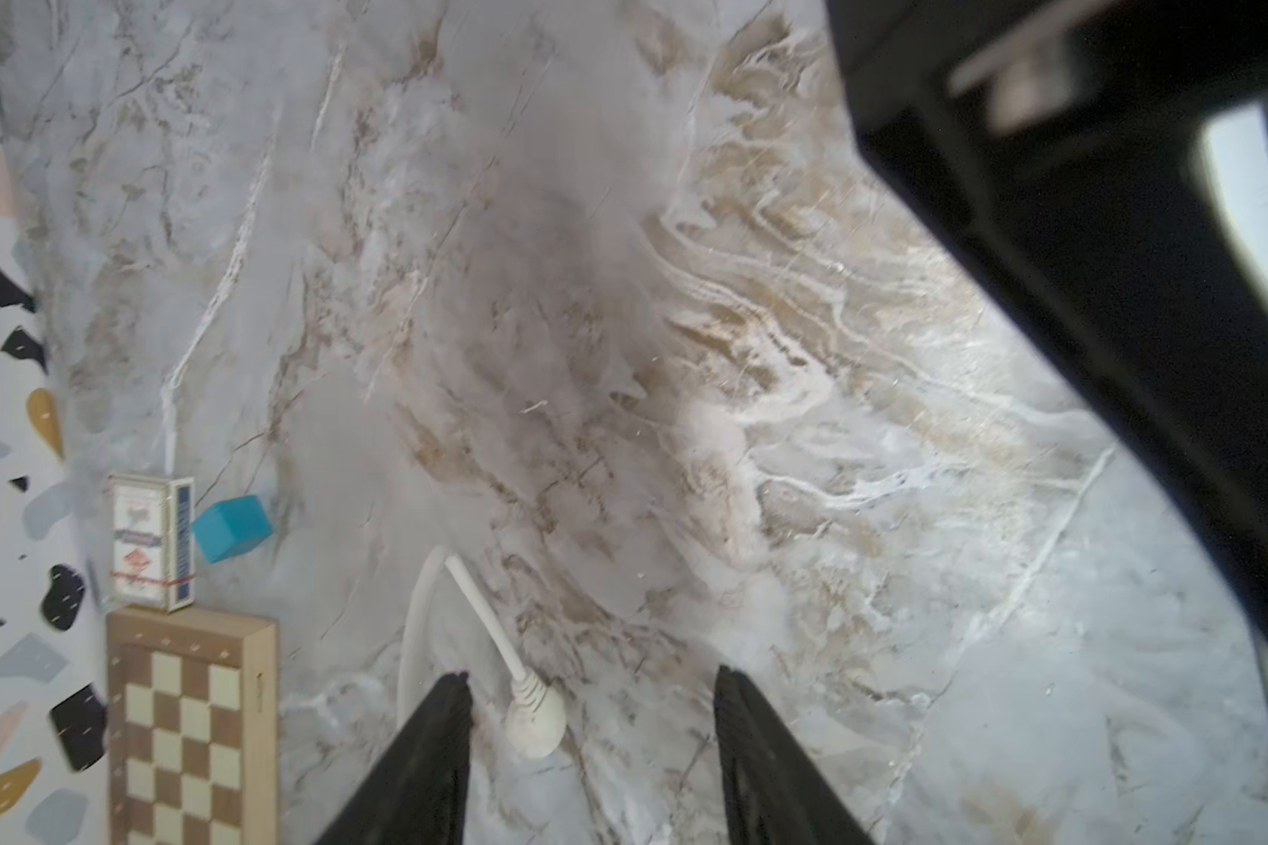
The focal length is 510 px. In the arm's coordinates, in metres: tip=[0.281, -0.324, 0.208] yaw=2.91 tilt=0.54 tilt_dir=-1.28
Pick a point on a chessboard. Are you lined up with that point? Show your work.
Chessboard: pixel (193, 661)
Going straight down, the gripper lands at: (693, 504)
Gap right in the image ~ -0.327 m
Gap up in the image ~ -0.109 m
Image right, in the arm's axes = (cos(yaw), sin(yaw)) = (cos(2.91), sin(2.91)) = (-0.973, 0.230)
Image up, in the arm's axes = (-sin(yaw), cos(yaw)) = (-0.230, -0.973)
Move = gap right * image right + gap up * image up = -0.327 * (-0.973, 0.230) + (-0.109) * (-0.230, -0.973) = (0.343, 0.031) m
Goal = tip + move = (0.281, -0.324) + (0.343, 0.031) = (0.624, -0.293) m
Distance to move = sqrt(0.343**2 + 0.031**2) = 0.344 m
Lined up (within 0.02 m)? 0.344 >= 0.02, so no
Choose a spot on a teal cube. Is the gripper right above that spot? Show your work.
Teal cube: pixel (229, 529)
Going straight down, the gripper lands at: (693, 504)
Gap right in the image ~ -0.295 m
Gap up in the image ~ -0.023 m
Image right, in the arm's axes = (cos(yaw), sin(yaw)) = (cos(2.91), sin(2.91)) = (-0.973, 0.230)
Image up, in the arm's axes = (-sin(yaw), cos(yaw)) = (-0.230, -0.973)
Move = gap right * image right + gap up * image up = -0.295 * (-0.973, 0.230) + (-0.023) * (-0.230, -0.973) = (0.292, -0.045) m
Goal = tip + move = (0.281, -0.324) + (0.292, -0.045) = (0.573, -0.369) m
Distance to move = sqrt(0.292**2 + (-0.045)**2) = 0.295 m
Lined up (within 0.02 m)? 0.295 >= 0.02, so no
